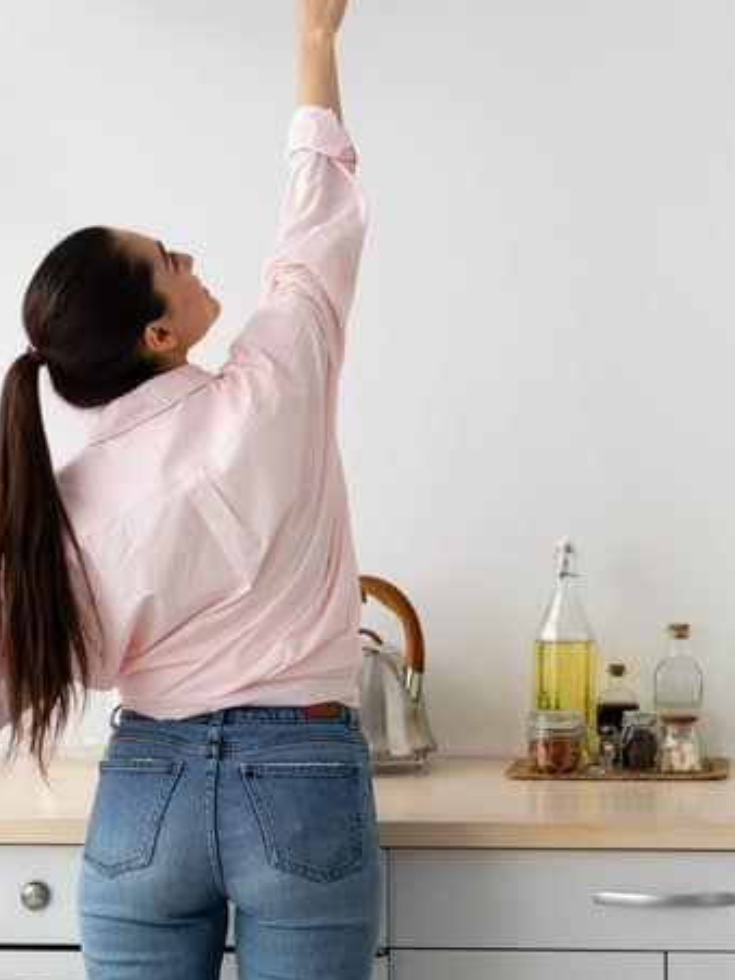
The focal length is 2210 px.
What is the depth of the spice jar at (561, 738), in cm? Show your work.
Edge pixels: (557, 708), (557, 776)
Physical span: about 9.2 cm
Span in pixels = 776 - 708 = 68 px
Depth = focal length * physical span / span in pixels = 2210 * 9.2 / 68 = 299.0 cm
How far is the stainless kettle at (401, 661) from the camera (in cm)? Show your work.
Edge pixels: (382, 577), (401, 770)
Physical span: about 26.3 cm
Span in pixels = sqrt((401 - 382)^2 + (770 - 577)^2) = 194 px
Depth = focal length * physical span / span in pixels = 2210 * 26.3 / 194 = 299.6 cm
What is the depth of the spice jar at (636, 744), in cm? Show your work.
Edge pixels: (638, 708), (629, 772)
Physical span: about 8.7 cm
Span in pixels = sqrt((638 - 629)^2 + (772 - 708)^2) = 65 px
Depth = focal length * physical span / span in pixels = 2210 * 8.7 / 65 = 295.8 cm
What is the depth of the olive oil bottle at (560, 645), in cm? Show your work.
Edge pixels: (565, 541), (565, 711)
Physical span: about 23.6 cm
Span in pixels = 711 - 541 = 170 px
Depth = focal length * physical span / span in pixels = 2210 * 23.6 / 170 = 306.8 cm
